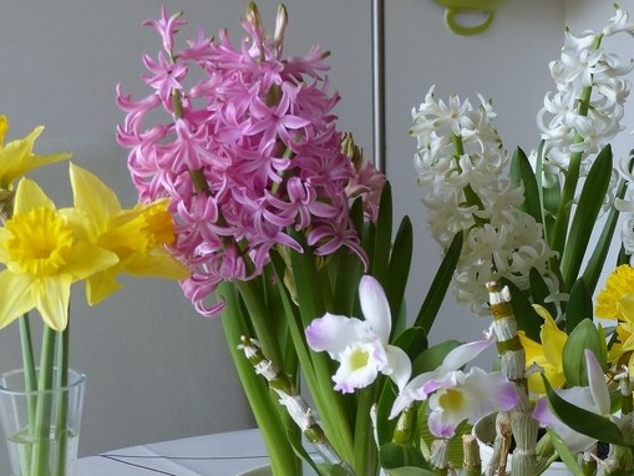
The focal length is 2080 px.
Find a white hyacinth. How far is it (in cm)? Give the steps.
Location: (475, 198)
Edges: (431, 89), (520, 287)
Apparent size = sqrt((520 - 431)^2 + (287 - 89)^2) = 217 px
Real size: about 13.7 cm
Distance from the camera = focal length * real size / apparent size = 2080 * 13.7 / 217 = 131.3 cm
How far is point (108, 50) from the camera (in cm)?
241.6
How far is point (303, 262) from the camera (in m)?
1.182
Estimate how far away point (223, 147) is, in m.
1.120
